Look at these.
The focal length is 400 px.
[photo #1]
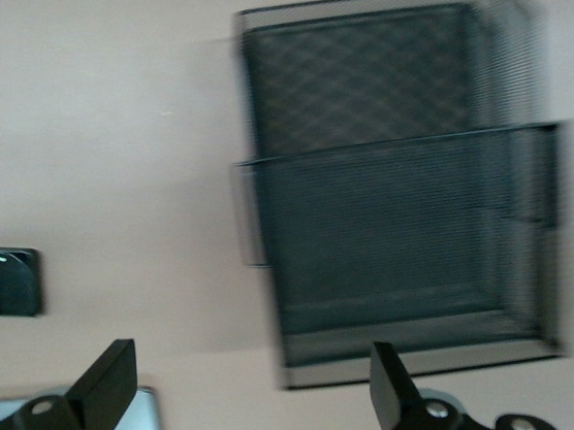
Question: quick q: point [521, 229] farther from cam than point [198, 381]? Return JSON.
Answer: {"answer": false}

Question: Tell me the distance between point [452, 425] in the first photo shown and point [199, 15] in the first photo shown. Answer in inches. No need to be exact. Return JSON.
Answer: {"answer_in": 17}

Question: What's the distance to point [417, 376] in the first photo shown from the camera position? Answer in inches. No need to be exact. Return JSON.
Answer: {"answer_in": 13}

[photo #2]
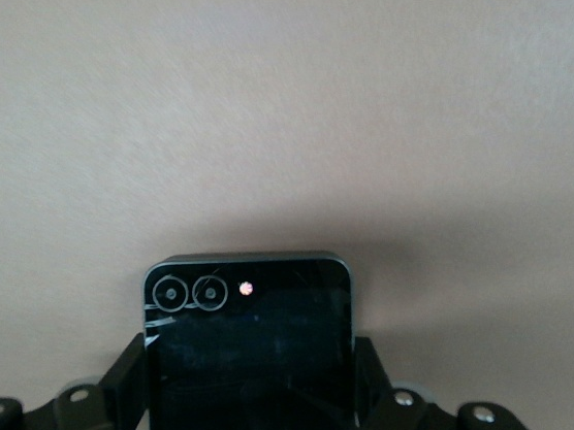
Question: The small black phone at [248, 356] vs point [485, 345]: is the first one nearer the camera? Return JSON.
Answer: {"answer": true}

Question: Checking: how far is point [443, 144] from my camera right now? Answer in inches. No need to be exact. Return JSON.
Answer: {"answer_in": 6}

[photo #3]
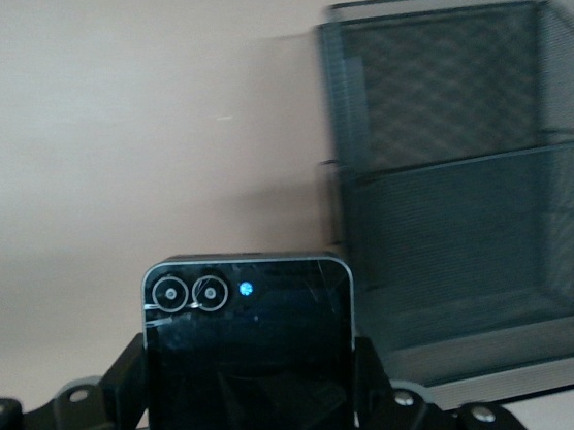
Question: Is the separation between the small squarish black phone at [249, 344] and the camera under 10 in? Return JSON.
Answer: {"answer": true}

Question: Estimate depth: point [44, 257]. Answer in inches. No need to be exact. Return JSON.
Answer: {"answer_in": 16}

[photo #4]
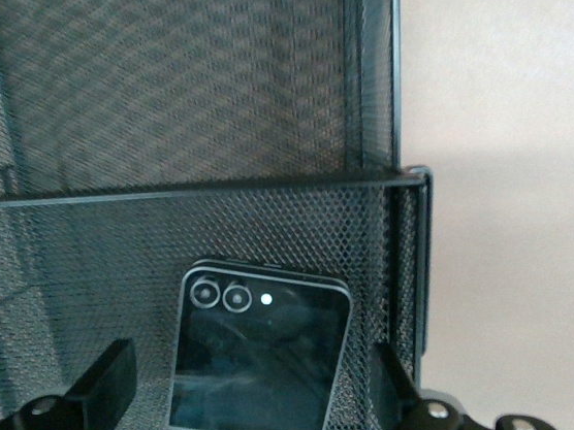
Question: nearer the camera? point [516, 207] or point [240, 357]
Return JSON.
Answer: {"answer": "point [240, 357]"}

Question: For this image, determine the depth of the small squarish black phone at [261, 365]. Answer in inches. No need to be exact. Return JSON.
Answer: {"answer_in": 7}

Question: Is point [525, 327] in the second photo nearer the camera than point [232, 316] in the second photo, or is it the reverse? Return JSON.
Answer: {"answer": "point [232, 316] in the second photo"}

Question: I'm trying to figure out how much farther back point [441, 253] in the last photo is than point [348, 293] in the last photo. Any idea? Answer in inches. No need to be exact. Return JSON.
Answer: {"answer_in": 5}

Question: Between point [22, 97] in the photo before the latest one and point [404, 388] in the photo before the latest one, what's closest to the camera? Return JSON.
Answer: {"answer": "point [404, 388] in the photo before the latest one"}

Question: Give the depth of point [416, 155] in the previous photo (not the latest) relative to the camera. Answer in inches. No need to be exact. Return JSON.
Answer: {"answer_in": 17}

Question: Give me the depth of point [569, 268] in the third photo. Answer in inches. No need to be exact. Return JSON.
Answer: {"answer_in": 17}

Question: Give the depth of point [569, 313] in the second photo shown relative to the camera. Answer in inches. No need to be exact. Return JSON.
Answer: {"answer_in": 6}

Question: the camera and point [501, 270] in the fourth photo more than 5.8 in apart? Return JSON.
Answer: {"answer": true}

